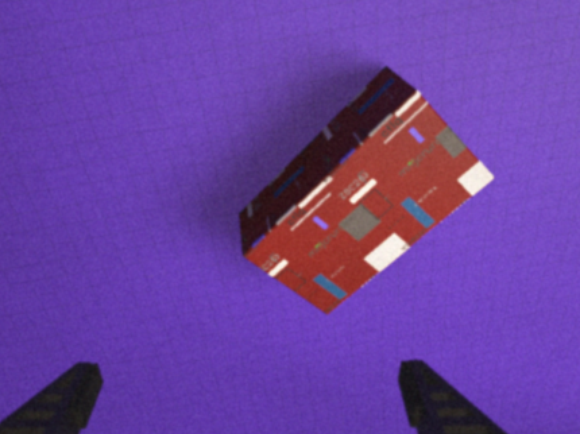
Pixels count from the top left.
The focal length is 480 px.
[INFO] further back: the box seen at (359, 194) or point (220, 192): point (220, 192)
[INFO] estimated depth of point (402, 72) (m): 0.23
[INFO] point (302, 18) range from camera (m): 0.21
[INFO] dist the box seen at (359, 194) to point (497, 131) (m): 0.09
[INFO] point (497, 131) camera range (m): 0.25
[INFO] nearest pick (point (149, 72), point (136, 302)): point (149, 72)
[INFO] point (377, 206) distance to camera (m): 0.22
